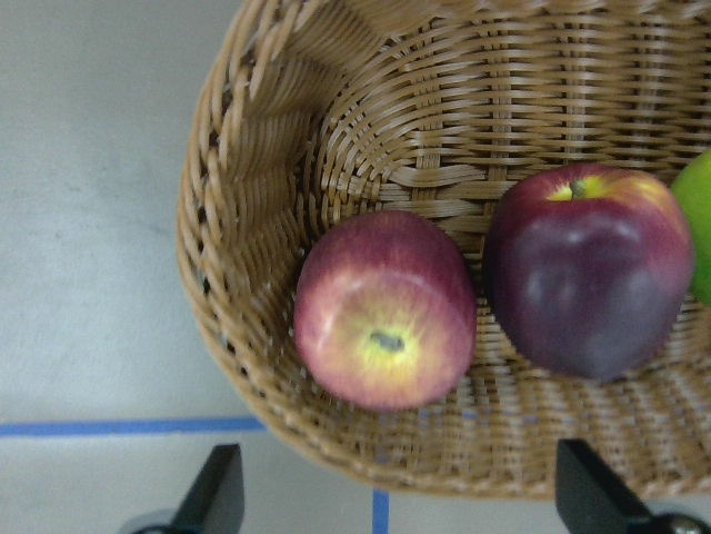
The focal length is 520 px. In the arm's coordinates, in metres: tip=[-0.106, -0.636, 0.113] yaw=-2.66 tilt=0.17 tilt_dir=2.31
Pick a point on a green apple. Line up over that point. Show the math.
Green apple: at (692, 184)
Going straight down, the gripper lands at: (385, 397)
Gap right in the picture ~ 0.136 m
Gap up in the picture ~ 0.070 m
Picture right, in the arm's axes = (cos(yaw), sin(yaw)) = (cos(-2.66), sin(-2.66)) = (-0.886, -0.463)
Picture up, in the arm's axes = (-sin(yaw), cos(yaw)) = (0.463, -0.886)
Move = gap right * picture right + gap up * picture up = 0.136 * (-0.886, -0.463) + 0.070 * (0.463, -0.886) = (-0.088, -0.125) m
New position = tip + move = (-0.106, -0.636) + (-0.088, -0.125) = (-0.194, -0.761) m
Length of the move = sqrt((-0.088)**2 + (-0.125)**2) = 0.153 m
Lined up before the move (within 0.02 m)? 0.153 >= 0.02, so no
